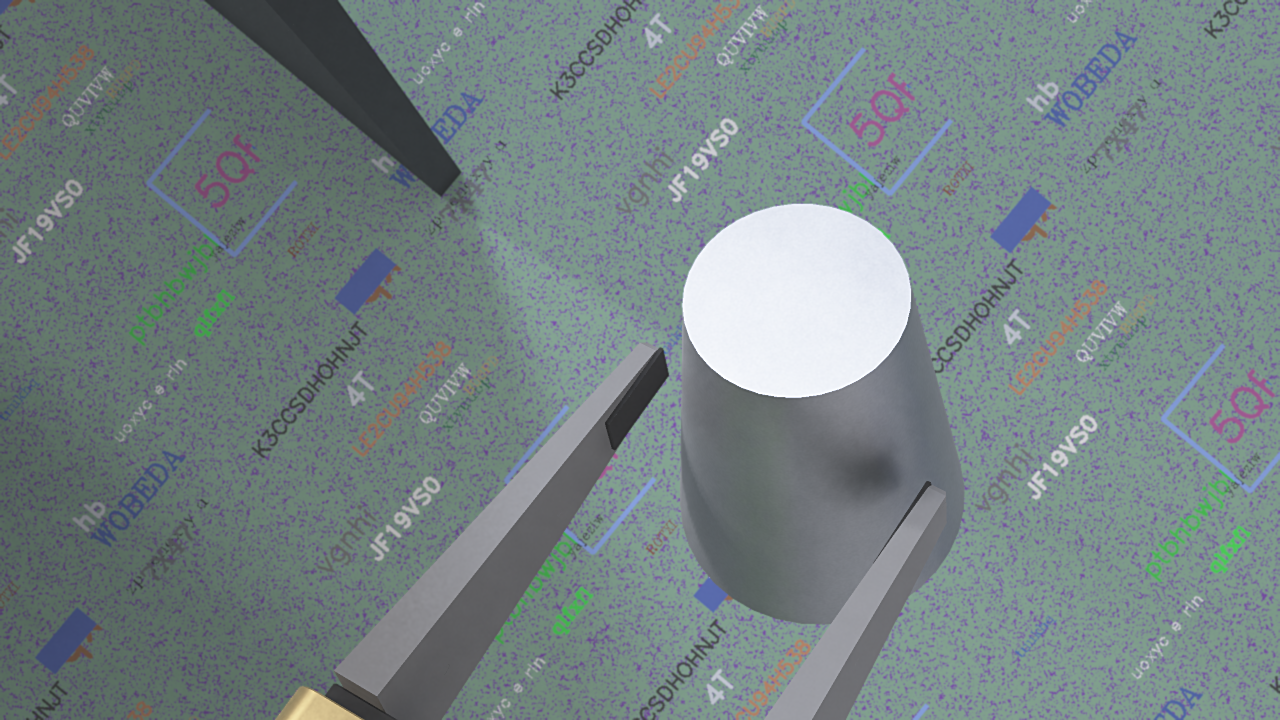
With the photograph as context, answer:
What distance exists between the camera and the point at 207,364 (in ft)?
4.887

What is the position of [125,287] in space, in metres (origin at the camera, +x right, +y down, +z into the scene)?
(-0.316, -0.045, 1.491)

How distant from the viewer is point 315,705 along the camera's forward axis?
1.792 ft

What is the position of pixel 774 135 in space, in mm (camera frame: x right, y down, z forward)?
(83, -138, 1493)

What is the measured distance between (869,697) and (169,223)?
0.519m

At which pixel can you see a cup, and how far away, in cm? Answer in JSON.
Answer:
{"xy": [806, 411], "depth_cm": 54.4}

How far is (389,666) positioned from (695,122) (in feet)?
3.188

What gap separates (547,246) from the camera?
1.491 meters

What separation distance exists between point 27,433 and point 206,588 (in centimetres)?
14.5

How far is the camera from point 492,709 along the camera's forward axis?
4.870 feet

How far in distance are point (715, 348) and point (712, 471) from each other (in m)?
0.044

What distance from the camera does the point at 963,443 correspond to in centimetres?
148.8

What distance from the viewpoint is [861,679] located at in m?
0.564

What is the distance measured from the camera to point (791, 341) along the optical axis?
547 mm

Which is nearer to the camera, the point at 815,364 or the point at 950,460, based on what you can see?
the point at 815,364

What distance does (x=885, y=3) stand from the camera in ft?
4.905

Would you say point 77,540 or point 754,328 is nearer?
point 754,328
